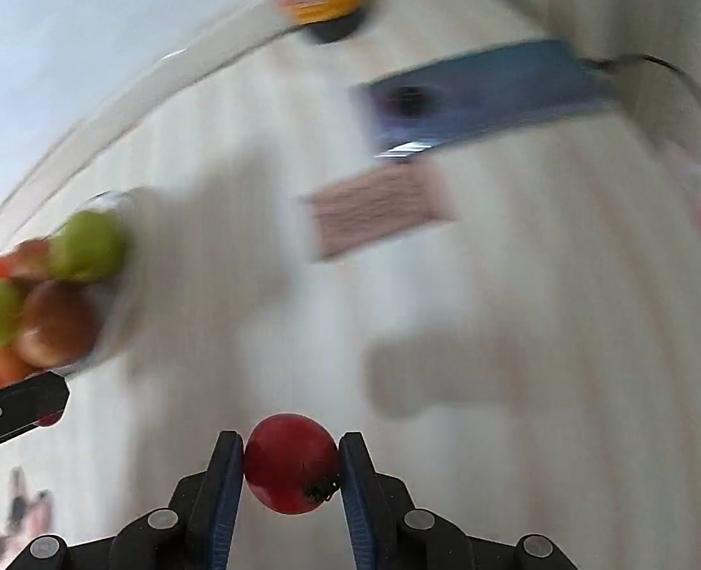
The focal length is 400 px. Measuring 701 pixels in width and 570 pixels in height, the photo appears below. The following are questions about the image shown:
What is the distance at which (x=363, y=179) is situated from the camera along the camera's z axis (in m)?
0.23

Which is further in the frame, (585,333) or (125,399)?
(125,399)

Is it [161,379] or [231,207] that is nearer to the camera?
[161,379]

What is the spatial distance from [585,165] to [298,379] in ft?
0.65

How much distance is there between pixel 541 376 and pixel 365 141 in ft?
0.55

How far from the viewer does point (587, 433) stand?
0.479 ft

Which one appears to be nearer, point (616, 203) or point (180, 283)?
point (616, 203)

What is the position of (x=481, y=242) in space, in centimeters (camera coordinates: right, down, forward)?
(6.6, -2.2, 19.3)

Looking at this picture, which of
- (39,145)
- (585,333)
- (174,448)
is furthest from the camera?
(39,145)

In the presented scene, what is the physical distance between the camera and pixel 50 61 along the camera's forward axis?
25.9 centimetres

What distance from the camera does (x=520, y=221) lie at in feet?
0.62

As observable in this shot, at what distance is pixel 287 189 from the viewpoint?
0.807ft

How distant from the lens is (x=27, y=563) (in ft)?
0.13

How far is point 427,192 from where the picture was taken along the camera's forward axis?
213 millimetres

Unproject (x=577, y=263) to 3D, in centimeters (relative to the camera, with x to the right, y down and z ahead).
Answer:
(11.1, -1.4, 17.4)

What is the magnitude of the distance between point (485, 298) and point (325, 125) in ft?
0.51

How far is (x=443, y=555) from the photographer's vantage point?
0.06 m

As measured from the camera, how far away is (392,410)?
0.18m

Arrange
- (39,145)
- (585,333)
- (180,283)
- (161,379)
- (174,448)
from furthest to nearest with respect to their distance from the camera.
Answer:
(39,145), (180,283), (161,379), (174,448), (585,333)

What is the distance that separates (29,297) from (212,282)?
0.14 metres

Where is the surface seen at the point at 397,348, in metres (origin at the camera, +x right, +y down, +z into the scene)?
(0.023, 0.029, 0.189)

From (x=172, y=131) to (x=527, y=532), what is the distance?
1.277 feet

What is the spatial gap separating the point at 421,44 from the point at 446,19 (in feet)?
0.13
